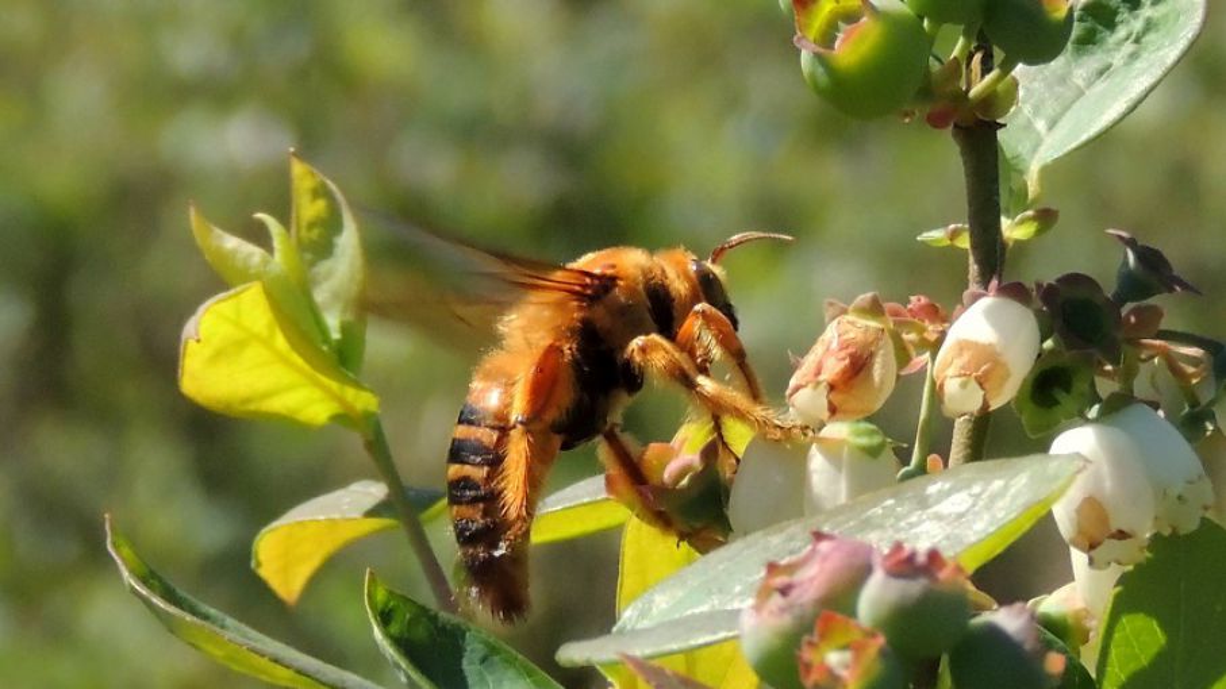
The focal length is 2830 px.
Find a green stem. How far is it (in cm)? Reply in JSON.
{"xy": [982, 243], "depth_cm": 18.6}
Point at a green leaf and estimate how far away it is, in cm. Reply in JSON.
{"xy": [879, 520], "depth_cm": 16.7}
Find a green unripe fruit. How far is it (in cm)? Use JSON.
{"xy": [914, 611], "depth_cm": 15.8}
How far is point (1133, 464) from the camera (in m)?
0.18
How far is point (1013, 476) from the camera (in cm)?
16.2
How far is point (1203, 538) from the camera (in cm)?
18.3
